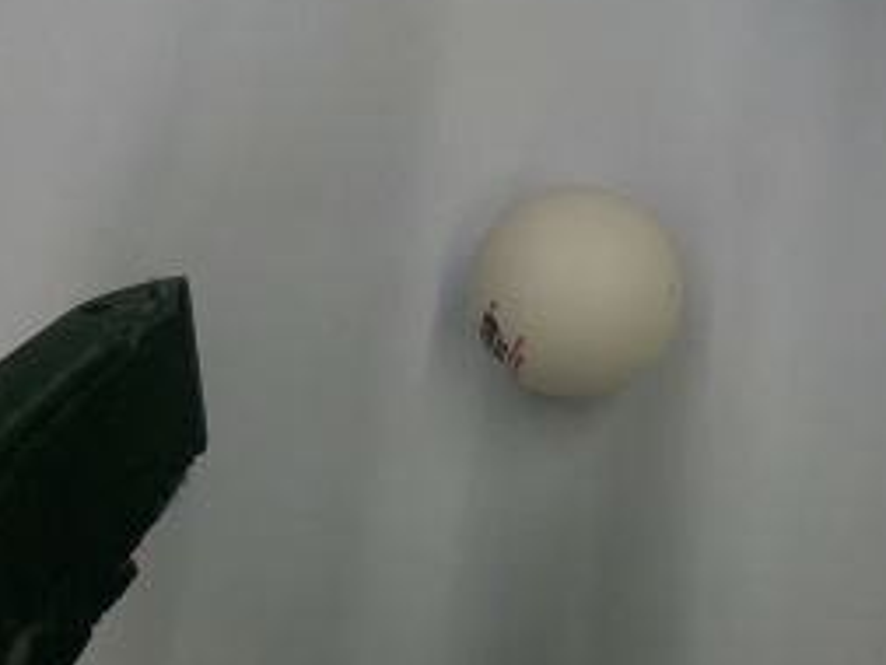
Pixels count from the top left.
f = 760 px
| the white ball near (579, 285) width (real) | 3.8 cm |
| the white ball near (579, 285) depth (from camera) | 13.3 cm |
